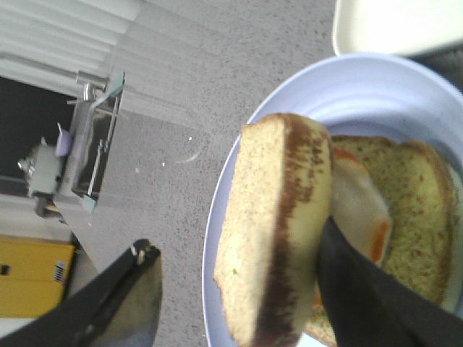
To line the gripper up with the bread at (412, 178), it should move 3.0 inches to the right and 0.4 inches up.
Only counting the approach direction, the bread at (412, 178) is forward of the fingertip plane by 1.9 inches.
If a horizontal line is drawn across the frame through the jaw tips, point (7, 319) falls below it.
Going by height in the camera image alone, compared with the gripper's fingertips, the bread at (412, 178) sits higher.
